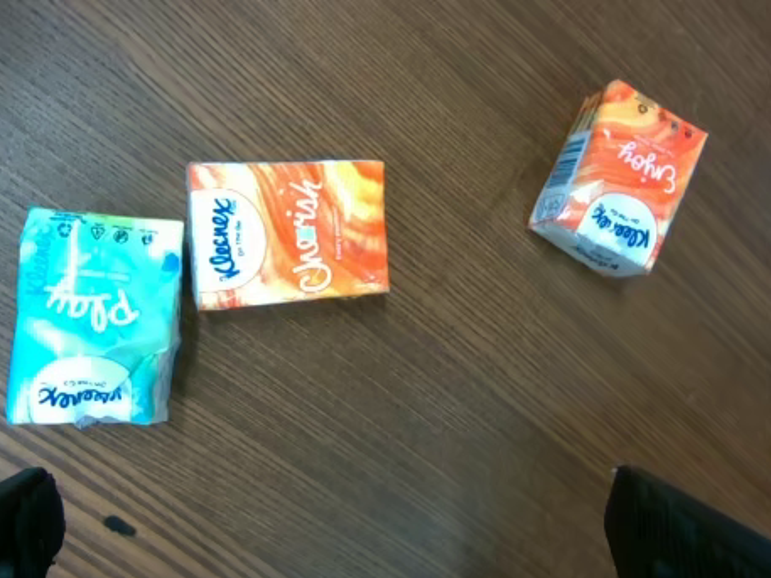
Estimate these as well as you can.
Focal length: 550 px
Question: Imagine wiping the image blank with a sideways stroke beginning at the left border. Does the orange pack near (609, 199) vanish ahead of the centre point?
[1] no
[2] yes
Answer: 1

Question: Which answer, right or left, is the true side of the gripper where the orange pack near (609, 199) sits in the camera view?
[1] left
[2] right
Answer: 2

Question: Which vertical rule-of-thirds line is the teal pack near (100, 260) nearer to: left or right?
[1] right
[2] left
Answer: 2

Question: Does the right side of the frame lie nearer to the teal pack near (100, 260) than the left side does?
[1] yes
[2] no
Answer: 2

